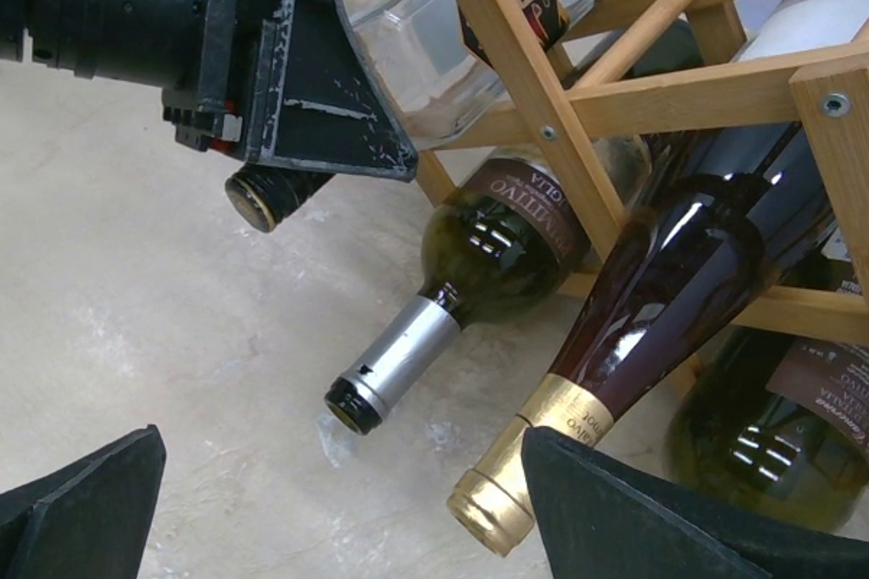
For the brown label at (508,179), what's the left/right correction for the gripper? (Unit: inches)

3.2 inches right

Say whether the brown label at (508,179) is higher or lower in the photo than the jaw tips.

Higher

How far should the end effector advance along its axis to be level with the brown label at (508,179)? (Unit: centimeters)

About 17.5 centimeters

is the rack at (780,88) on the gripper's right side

Yes

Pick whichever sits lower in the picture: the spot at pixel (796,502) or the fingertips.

The spot at pixel (796,502)

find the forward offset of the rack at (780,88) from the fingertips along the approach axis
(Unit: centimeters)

About 9.4 centimeters

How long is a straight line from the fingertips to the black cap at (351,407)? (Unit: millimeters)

About 139 millimeters

